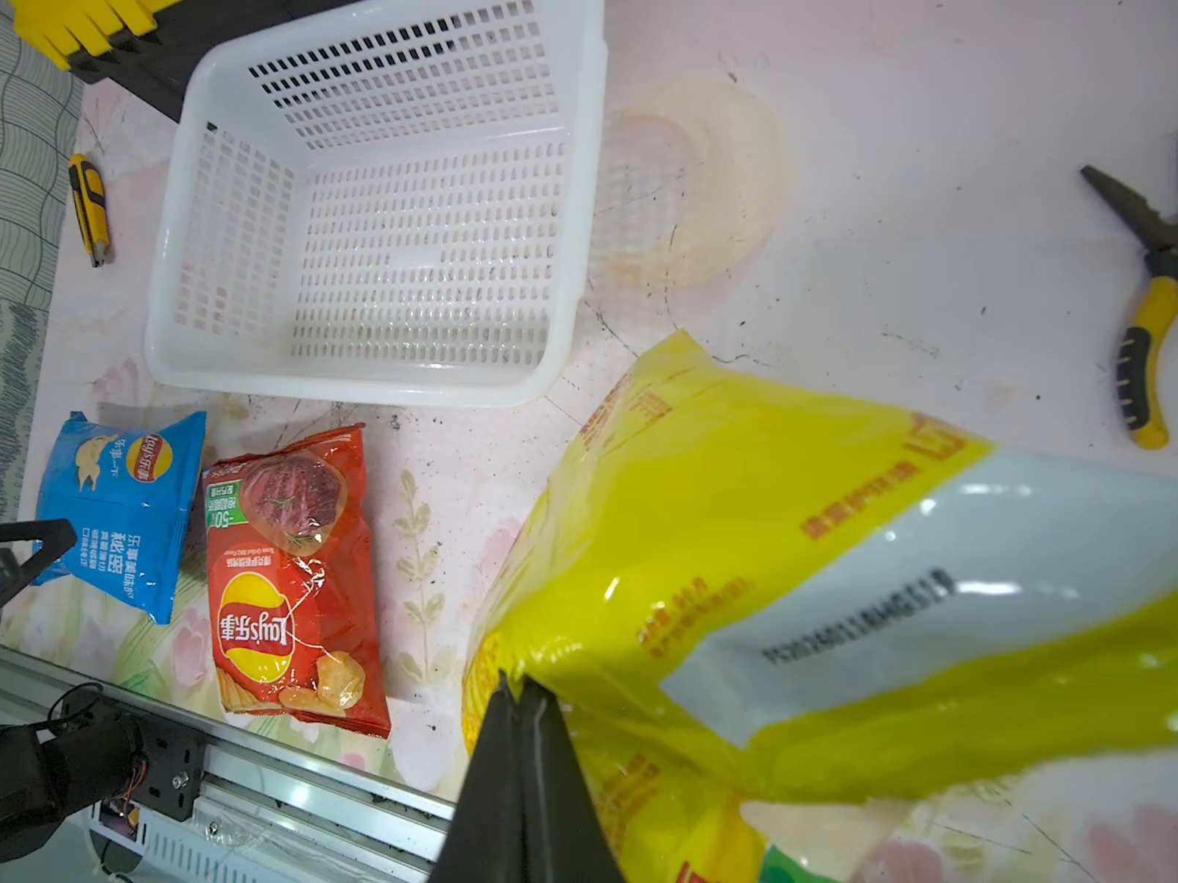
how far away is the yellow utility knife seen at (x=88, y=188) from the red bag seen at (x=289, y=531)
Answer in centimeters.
54.3 cm
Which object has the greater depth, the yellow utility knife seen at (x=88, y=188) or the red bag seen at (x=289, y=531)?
the yellow utility knife
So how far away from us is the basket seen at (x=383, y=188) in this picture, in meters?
0.454 m
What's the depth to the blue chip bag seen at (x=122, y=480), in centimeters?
43.9 cm
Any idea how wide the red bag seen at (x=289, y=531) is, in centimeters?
12.8 cm
